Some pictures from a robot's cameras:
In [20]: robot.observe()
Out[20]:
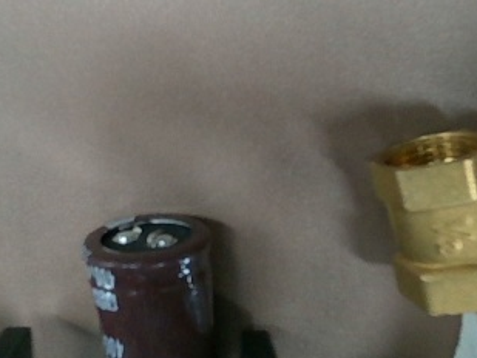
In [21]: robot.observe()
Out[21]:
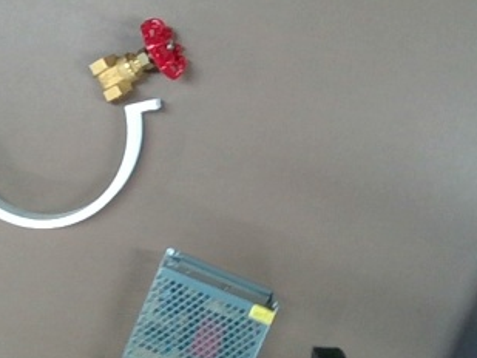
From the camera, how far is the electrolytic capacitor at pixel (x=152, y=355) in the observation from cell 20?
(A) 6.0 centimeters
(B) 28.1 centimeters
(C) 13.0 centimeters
C
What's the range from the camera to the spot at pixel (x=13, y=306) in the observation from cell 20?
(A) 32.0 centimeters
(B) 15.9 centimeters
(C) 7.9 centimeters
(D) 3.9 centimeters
B
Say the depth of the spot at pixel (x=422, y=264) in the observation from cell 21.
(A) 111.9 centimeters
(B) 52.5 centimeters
B
